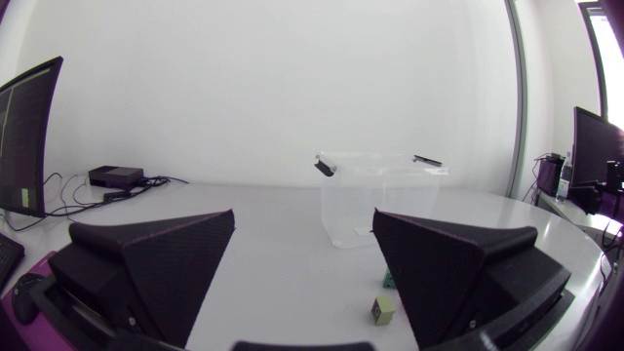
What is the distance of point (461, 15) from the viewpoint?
2.458 ft

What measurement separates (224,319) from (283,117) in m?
0.652

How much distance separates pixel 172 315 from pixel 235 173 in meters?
0.766

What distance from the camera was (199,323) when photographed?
20.5 centimetres

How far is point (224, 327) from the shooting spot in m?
0.209

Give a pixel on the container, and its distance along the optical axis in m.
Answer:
(379,199), 0.402 m

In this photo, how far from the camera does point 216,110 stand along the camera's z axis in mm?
736

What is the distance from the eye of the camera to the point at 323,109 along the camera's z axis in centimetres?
77.6

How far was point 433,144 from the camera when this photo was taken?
2.804 feet

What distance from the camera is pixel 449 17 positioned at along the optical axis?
0.747 m

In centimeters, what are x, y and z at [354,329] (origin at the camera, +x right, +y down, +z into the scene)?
(6.7, 22.2, 22.1)

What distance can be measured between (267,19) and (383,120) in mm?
582

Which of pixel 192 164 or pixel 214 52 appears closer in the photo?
pixel 214 52

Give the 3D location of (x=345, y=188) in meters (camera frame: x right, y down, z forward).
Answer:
(0.075, 0.052, 0.383)

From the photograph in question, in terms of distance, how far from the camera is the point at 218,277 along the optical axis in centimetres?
30.7

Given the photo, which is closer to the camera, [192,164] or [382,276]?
[382,276]

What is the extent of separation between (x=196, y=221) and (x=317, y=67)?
76.5 cm

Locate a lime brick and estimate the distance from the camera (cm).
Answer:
[383,311], 21.7 cm

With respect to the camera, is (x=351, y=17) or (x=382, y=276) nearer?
(x=382, y=276)
